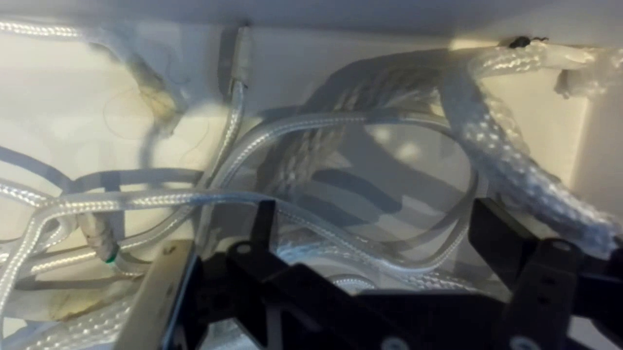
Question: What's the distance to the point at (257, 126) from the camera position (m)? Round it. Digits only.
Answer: 0.17

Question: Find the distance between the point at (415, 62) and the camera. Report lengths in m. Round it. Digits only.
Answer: 0.18

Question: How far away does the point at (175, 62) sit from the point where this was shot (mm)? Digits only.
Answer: 159

